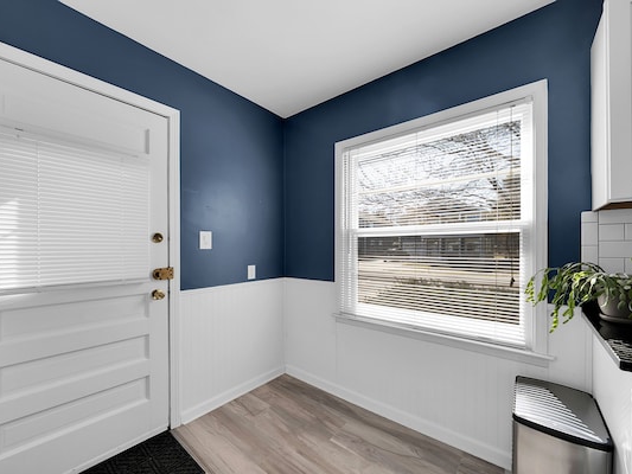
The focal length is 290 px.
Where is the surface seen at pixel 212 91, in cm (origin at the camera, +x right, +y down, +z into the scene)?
(-81, -113, 227)

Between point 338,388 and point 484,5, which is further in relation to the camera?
point 338,388

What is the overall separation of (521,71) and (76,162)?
98.6 inches

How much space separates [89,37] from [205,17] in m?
0.66

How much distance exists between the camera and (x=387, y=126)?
220 cm

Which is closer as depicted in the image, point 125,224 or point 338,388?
point 125,224

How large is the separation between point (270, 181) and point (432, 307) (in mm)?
1742

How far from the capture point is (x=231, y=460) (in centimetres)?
171

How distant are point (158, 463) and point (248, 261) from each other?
1439mm

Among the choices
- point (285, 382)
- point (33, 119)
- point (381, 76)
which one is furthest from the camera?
point (285, 382)

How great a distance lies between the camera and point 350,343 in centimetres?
237

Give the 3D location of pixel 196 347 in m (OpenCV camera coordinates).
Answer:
(-0.89, 0.82, 2.15)

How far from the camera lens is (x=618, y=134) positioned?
117 cm

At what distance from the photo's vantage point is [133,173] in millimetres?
1797

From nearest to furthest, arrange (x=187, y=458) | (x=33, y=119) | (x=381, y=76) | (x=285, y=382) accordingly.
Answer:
(x=33, y=119)
(x=187, y=458)
(x=381, y=76)
(x=285, y=382)

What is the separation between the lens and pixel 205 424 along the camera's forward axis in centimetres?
204

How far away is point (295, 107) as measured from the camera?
8.80 feet

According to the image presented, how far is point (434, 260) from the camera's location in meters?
2.01

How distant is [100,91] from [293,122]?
62.2 inches

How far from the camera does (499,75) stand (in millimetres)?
1744

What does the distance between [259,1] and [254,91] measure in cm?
91

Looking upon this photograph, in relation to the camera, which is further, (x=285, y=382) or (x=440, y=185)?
(x=285, y=382)

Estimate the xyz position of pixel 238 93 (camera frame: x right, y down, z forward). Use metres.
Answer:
(-0.65, -1.21, 2.44)
